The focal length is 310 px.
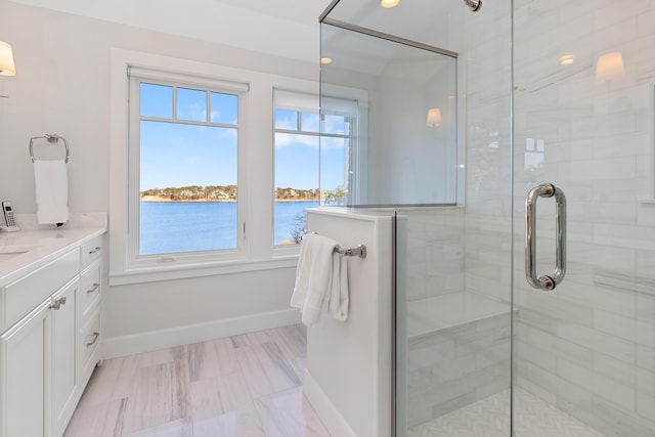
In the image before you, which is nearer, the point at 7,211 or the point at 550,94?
the point at 550,94

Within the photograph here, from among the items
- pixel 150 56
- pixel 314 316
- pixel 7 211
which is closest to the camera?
pixel 314 316

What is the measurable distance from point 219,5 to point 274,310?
8.25 feet

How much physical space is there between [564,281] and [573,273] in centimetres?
6

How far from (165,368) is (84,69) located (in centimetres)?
206

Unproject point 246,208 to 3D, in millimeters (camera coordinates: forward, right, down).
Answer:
(2650, -687, -86)

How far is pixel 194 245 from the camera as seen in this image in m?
2.56

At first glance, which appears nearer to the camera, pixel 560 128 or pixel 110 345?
pixel 560 128

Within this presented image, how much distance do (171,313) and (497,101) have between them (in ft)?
8.51

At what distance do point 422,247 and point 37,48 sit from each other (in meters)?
2.64

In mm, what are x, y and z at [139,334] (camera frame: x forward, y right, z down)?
(2268, -1357, 835)

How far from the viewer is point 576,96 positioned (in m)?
1.48

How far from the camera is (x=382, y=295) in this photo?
122cm

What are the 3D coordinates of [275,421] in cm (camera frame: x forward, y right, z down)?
(158, -26, 102)

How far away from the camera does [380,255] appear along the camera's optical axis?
121 cm

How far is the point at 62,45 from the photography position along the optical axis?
80.4 inches

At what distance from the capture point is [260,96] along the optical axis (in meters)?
2.62

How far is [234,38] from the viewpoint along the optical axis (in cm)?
252

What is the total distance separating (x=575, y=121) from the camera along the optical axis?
4.94ft

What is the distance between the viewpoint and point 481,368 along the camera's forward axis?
1.38m

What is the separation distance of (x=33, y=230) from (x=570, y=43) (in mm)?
3205

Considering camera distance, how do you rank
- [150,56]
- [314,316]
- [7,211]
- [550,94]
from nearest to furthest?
[314,316] → [550,94] → [7,211] → [150,56]
